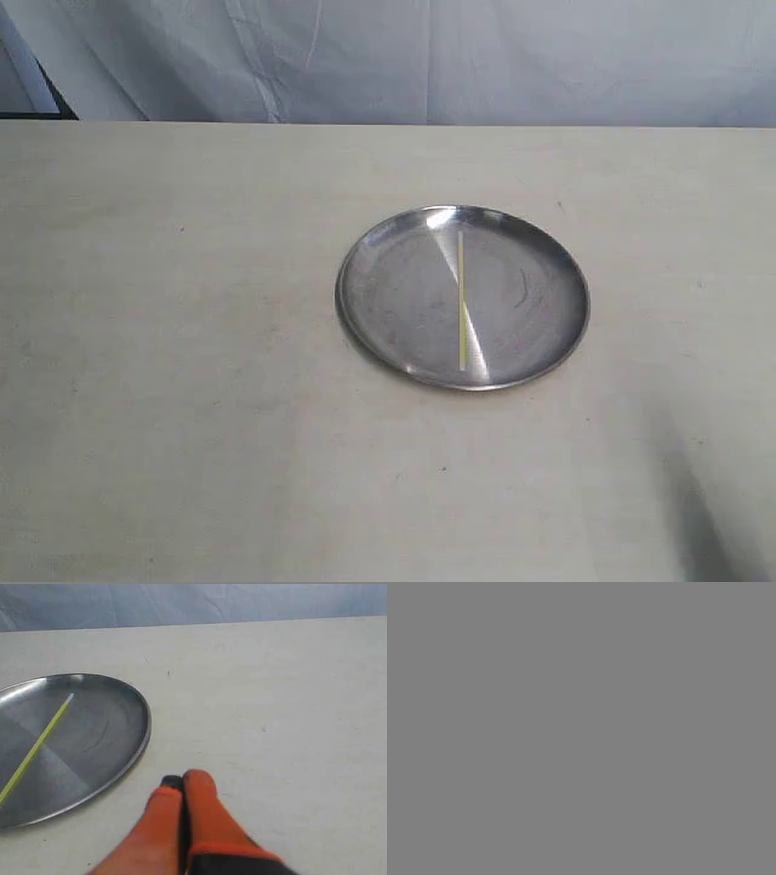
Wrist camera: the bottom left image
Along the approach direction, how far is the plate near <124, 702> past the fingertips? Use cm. 32.4 cm
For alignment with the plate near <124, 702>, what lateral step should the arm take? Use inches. left 2.7 in
